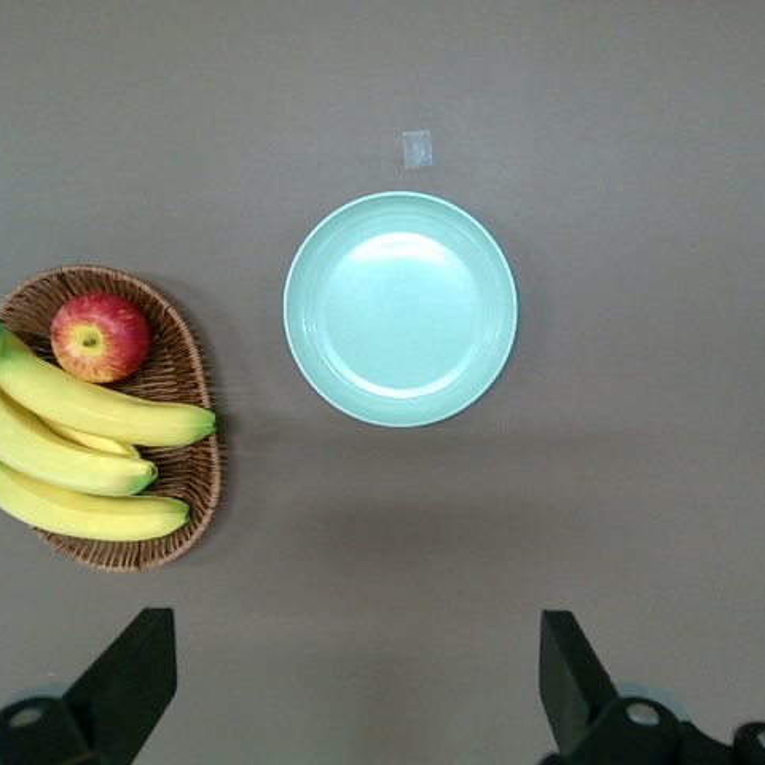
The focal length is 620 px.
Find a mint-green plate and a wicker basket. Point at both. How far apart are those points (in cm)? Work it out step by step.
Mint-green plate: pixel (399, 294), depth ≈ 53.9 cm
Wicker basket: pixel (172, 375), depth ≈ 56.1 cm
Gap in the image plane ≈ 21.8 cm
Depth gap = 56.1 - 53.9 = 2.2 cm
Distance = sqrt(gap in the image plane^2 + depth gap^2) = sqrt(21.8^2 + 2.2^2) = 21.9 cm
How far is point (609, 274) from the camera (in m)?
0.53
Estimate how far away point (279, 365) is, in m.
0.56
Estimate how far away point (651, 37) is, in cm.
49.7
